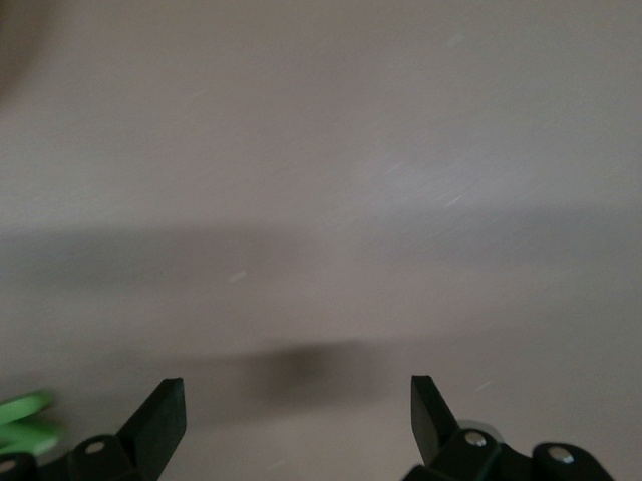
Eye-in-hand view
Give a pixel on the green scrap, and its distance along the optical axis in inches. (25, 421), 7.6 in
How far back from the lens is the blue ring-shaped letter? can't see any blue ring-shaped letter
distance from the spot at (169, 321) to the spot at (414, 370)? 5.3 in
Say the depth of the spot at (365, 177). 8.1 in
